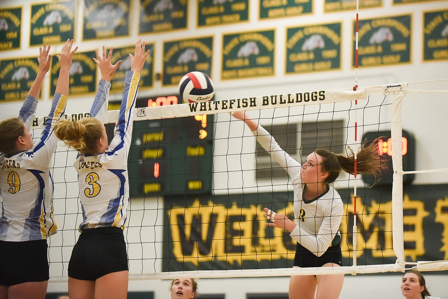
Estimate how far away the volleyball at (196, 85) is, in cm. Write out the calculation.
Endpoints: (179, 87), (213, 87)
Actual size ≈ 32.8 cm
Size in pixels = 213 − 179 = 34 px
Focal length ≈ 1040 px
Distance from the camera = focal length × actual size ÷ size in pixels = 1040 × 32.8 ÷ 34 = 1003.3 cm
